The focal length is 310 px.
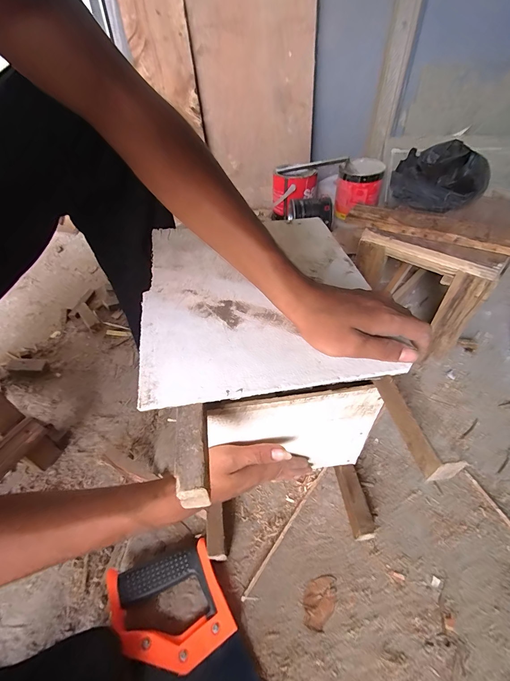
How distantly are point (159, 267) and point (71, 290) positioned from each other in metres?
0.678

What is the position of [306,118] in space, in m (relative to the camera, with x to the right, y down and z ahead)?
(0.169, -0.735, 1.018)

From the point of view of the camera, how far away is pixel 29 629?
0.385 metres

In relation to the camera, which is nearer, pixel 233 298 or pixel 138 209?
pixel 233 298

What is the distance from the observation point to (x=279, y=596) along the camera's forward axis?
371 mm

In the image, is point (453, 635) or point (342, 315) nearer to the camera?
point (342, 315)

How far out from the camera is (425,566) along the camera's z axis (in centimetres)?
38.6

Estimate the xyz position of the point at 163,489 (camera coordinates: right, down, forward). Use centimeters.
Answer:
(-9.5, 15.3, 31.8)

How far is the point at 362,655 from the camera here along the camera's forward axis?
1.091 feet

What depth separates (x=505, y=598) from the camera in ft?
1.186

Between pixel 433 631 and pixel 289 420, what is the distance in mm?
286

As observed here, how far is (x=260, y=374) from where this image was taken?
10.84 inches

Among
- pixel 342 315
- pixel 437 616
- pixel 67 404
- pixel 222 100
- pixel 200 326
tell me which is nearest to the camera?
pixel 342 315

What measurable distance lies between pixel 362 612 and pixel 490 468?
29.1 centimetres

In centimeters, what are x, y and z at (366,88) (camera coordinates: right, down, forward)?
(37.6, -84.7, 103.5)

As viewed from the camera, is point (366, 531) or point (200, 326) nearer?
point (200, 326)

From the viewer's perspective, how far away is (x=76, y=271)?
99.0 cm

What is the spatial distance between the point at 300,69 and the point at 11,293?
1.106 metres

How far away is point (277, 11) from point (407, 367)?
3.717 ft

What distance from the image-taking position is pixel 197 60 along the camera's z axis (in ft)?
3.109

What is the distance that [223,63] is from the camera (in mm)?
956

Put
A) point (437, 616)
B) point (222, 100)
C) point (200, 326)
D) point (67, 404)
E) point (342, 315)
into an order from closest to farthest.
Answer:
point (342, 315) < point (200, 326) < point (437, 616) < point (67, 404) < point (222, 100)

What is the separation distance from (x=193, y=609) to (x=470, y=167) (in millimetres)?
866
